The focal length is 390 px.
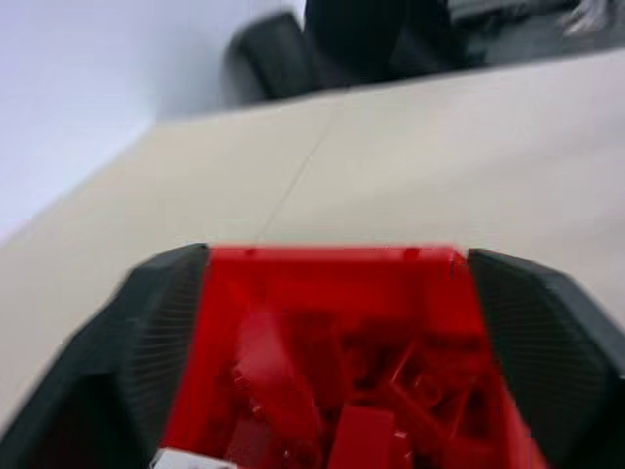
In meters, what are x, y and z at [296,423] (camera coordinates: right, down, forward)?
(-0.007, 0.088, 0.179)

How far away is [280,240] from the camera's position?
0.350 meters

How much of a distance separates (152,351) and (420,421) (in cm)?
14.4

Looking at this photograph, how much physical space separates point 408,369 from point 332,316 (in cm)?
5.0

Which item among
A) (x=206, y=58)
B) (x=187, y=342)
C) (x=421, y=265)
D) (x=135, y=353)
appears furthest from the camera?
(x=206, y=58)

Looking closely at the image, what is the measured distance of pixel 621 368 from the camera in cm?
5.7

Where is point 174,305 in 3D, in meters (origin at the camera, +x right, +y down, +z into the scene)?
(-0.027, 0.014, 0.075)

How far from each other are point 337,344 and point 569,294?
150 mm

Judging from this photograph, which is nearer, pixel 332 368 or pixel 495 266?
pixel 495 266

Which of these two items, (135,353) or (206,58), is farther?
(206,58)

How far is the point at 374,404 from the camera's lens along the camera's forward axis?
0.596 feet

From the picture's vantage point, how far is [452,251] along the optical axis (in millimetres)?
174

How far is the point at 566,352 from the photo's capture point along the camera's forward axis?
0.216 feet

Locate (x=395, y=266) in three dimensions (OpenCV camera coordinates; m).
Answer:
(0.040, 0.015, 0.187)

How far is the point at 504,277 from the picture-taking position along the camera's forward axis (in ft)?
0.273

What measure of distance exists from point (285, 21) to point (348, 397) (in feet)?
3.090

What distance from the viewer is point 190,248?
96 millimetres

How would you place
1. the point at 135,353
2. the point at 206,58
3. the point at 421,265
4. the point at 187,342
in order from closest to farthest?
the point at 135,353 → the point at 187,342 → the point at 421,265 → the point at 206,58

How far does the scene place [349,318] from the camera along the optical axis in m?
0.215

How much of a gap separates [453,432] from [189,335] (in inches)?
5.44

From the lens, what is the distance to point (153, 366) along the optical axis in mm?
66

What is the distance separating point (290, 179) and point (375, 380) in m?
0.287

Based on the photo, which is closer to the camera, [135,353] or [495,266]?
[135,353]
